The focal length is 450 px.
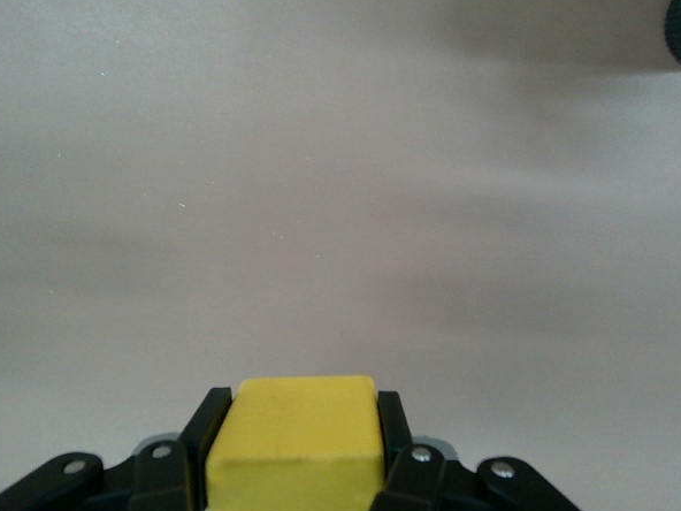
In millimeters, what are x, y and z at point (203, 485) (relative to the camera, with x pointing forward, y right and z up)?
(122, -38, -63)

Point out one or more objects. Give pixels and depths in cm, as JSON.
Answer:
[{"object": "yellow block", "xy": [296, 447], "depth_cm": 12.3}]

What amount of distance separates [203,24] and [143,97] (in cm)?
9.1

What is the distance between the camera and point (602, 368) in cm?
55.2

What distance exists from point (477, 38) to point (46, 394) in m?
0.630

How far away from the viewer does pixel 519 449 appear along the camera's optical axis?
0.589 meters

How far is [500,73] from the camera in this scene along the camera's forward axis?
433 mm

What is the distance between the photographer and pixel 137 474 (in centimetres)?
10.7

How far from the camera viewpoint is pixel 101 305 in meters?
0.501

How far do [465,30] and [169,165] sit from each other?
1.047 feet

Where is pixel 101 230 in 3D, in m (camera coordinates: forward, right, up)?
(0.472, -0.256, 0.027)

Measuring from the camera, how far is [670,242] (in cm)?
49.9

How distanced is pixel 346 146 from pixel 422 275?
16.6cm

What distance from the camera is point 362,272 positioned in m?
0.498

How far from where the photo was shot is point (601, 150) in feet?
1.516

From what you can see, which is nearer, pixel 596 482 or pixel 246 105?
pixel 246 105

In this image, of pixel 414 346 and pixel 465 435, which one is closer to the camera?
pixel 414 346

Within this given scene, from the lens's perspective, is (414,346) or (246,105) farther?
(414,346)
